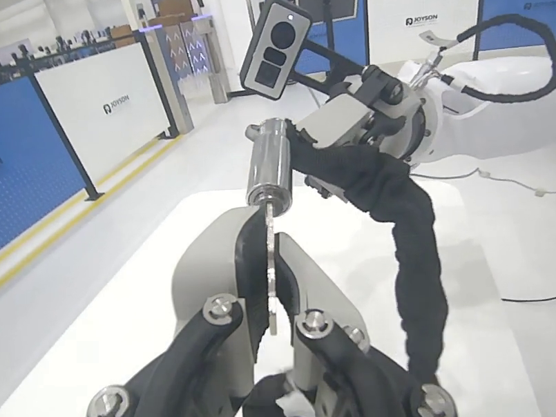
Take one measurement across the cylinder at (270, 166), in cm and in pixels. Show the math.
Real size: about 1.7 cm
Edge pixels: (250, 167), (290, 166)
Apparent size = sqrt((290 - 250)^2 + (167 - 166)^2) = 40 px
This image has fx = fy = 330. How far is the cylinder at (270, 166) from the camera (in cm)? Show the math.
Depth = focal length * real size / apparent size = 330 * 1.7 / 40 = 14.0 cm
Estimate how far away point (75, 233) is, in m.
2.414
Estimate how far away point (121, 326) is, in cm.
47.8
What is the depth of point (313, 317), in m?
0.085
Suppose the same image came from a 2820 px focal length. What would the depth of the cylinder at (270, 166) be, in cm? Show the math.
Depth = focal length * real size / apparent size = 2820 * 1.7 / 40 = 119.8 cm
